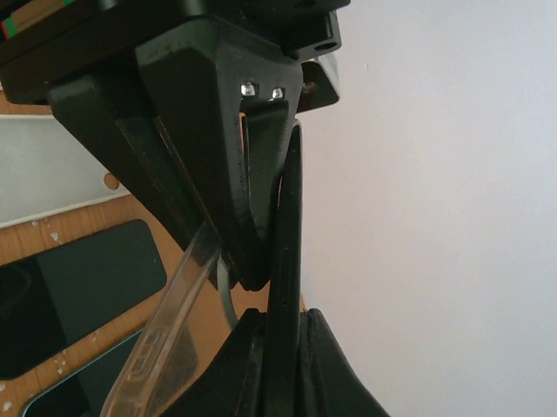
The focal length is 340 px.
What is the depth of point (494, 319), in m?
0.468
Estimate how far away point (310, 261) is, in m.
0.581
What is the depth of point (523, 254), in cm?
43.9
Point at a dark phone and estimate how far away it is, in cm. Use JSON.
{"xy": [64, 291], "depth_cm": 25.1}
